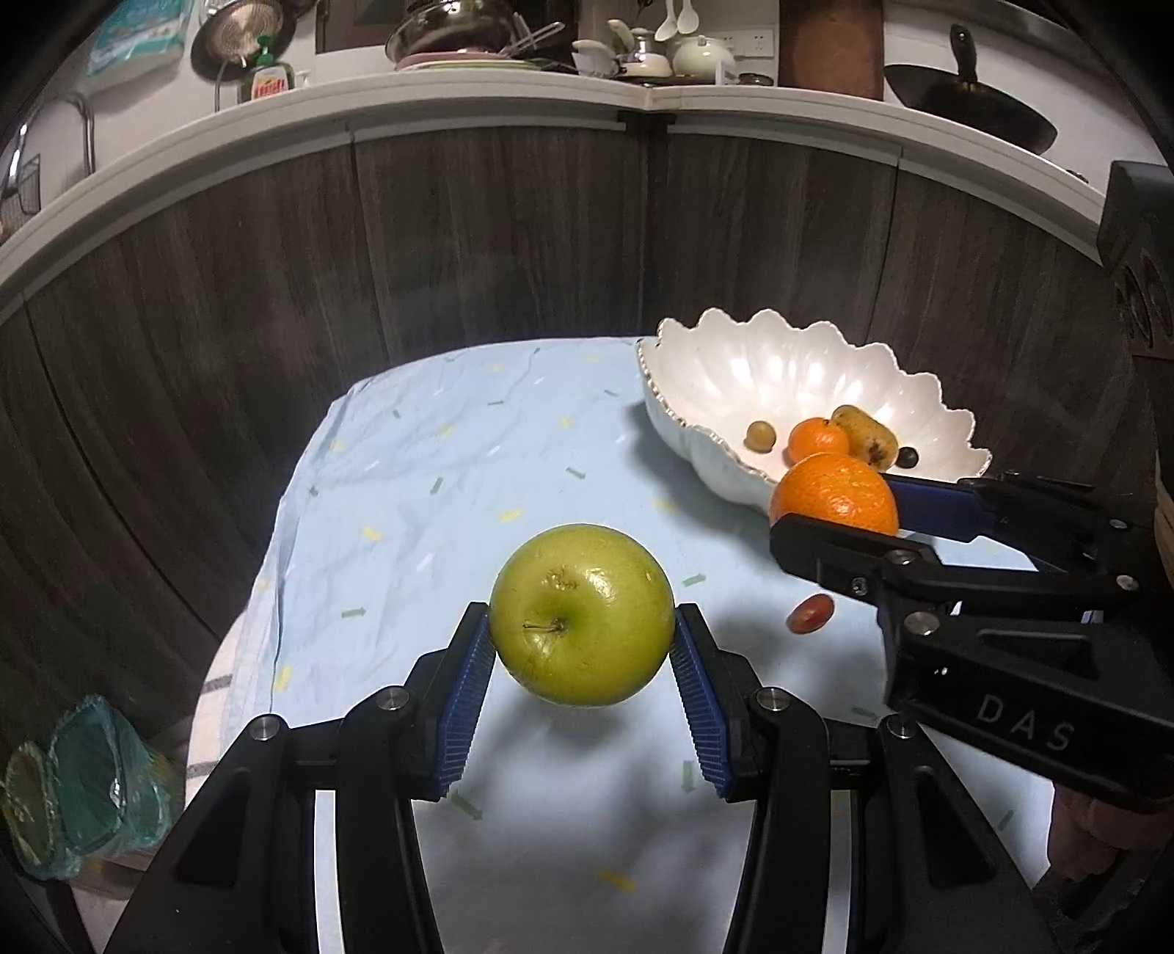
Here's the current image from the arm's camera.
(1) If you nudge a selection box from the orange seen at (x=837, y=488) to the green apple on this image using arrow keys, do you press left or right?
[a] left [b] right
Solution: a
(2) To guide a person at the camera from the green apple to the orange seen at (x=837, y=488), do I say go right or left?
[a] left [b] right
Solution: b
